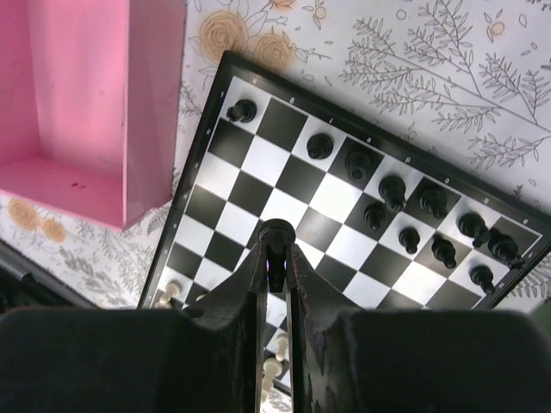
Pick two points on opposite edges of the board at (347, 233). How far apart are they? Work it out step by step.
Real size ≈ 28.1 cm
Opposite edges: (181, 178), (509, 288)
Size in pixels = √((509 - 181)² + (288 - 178)²) = 346 px
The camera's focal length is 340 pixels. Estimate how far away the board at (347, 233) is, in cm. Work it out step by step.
Depth = focal length × real size / size in pixels = 340 × 28.1 / 346 = 27.6 cm
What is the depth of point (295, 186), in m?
0.27
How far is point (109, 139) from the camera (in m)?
0.31
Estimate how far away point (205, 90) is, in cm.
27.7
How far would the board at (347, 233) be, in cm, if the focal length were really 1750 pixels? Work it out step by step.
Depth = focal length × real size / size in pixels = 1750 × 28.1 / 346 = 142.1 cm
